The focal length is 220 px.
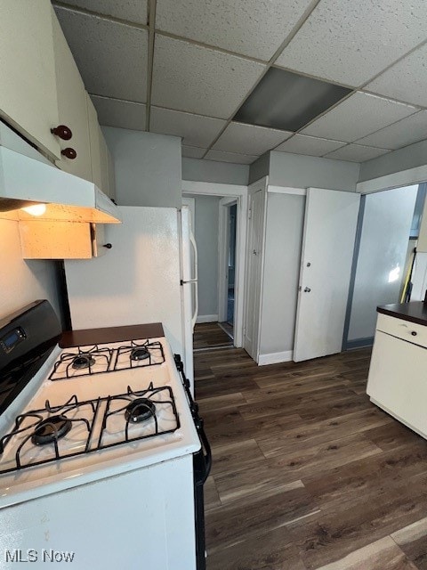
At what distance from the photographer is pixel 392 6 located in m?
0.87

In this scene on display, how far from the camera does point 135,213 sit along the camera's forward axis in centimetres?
148

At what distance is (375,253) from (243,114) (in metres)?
2.43

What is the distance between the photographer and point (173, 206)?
2105mm

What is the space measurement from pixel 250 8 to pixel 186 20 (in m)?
0.27

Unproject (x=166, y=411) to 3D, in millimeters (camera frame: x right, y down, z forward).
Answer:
(-155, 420, 745)

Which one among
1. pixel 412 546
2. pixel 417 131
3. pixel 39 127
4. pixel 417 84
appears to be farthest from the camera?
pixel 417 131

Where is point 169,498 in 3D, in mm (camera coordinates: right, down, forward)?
(-123, 595, 627)

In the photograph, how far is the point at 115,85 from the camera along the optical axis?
135cm

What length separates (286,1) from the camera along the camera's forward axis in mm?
870

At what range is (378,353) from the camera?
6.41ft

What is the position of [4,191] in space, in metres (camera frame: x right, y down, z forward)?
(-0.43, -0.19, 0.46)

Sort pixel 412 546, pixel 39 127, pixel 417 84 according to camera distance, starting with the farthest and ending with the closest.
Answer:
pixel 417 84, pixel 412 546, pixel 39 127

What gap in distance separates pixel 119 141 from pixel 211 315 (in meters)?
2.97

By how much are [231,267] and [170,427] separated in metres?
5.47

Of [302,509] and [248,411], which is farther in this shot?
[248,411]

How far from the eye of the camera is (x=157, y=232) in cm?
153

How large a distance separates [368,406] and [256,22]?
9.08 feet

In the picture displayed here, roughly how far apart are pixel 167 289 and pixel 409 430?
7.25ft

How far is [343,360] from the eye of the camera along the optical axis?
2840mm

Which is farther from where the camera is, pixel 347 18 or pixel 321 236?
pixel 321 236

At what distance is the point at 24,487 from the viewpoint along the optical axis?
507 millimetres

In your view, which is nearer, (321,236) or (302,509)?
(302,509)
